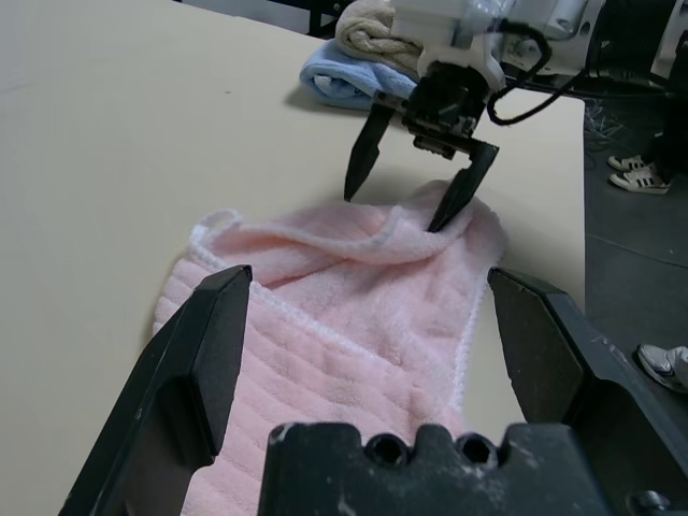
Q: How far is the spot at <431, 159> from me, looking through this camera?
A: 43.6 centimetres
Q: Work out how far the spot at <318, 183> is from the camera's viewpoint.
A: 38.2 centimetres
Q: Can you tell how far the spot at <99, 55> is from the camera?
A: 56.3 centimetres
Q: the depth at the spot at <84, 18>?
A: 66.7 centimetres
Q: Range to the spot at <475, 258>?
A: 32.3 centimetres
